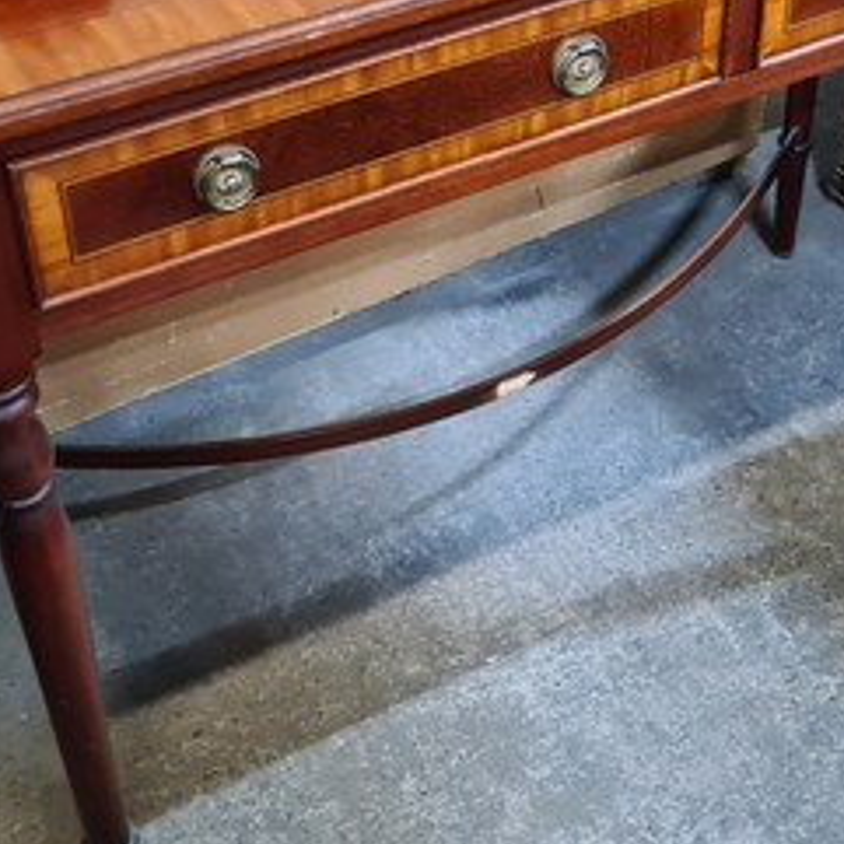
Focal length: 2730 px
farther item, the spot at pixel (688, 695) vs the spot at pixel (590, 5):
the spot at pixel (688, 695)
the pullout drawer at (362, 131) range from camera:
178 cm
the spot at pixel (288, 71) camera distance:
172 cm
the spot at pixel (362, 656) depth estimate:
243 cm
